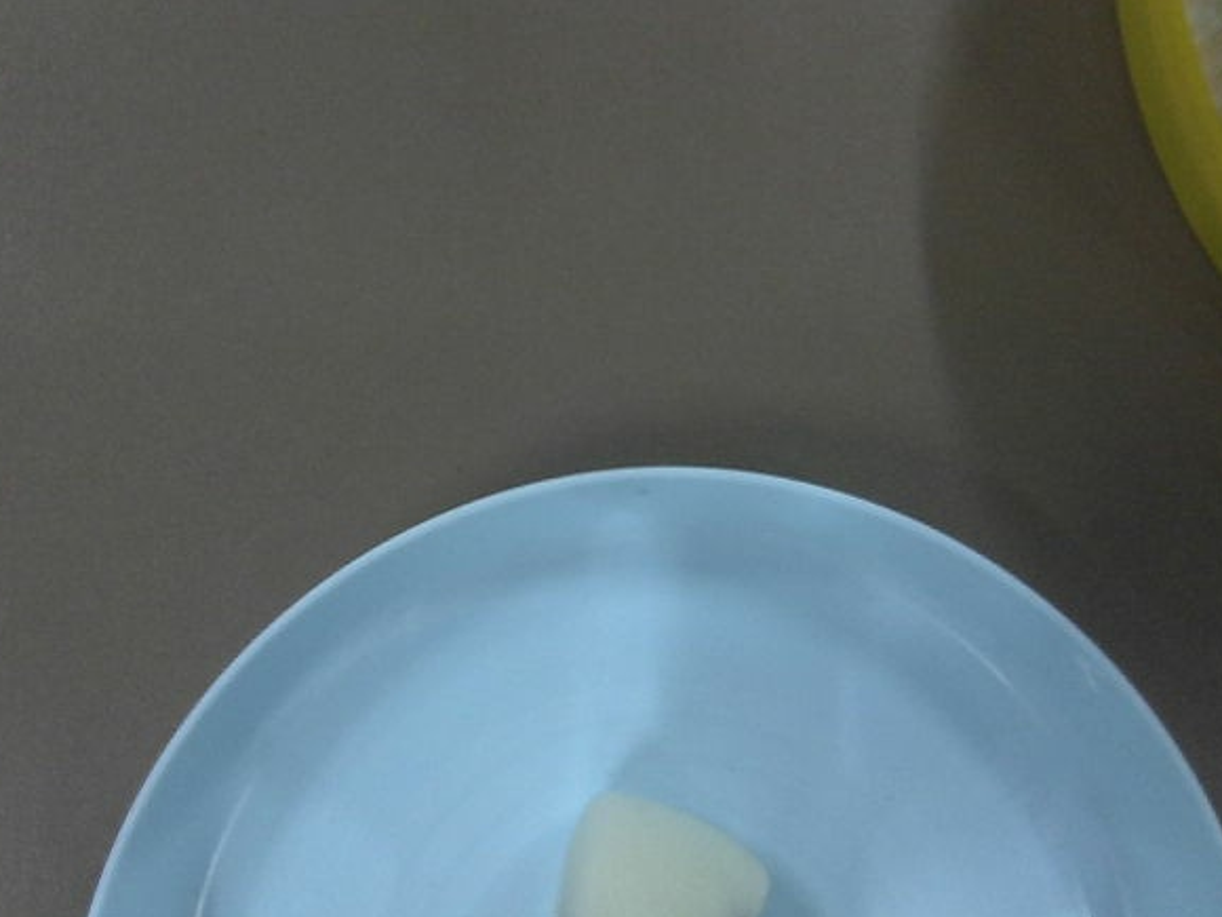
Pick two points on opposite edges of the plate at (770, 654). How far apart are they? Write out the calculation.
Physical span ≈ 14.7 cm
Edges: (192, 713), (1151, 713)
Span in the image = 1151 - 192 = 959 px
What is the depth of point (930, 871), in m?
0.165
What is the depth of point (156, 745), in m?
0.172
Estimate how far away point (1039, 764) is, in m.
0.162
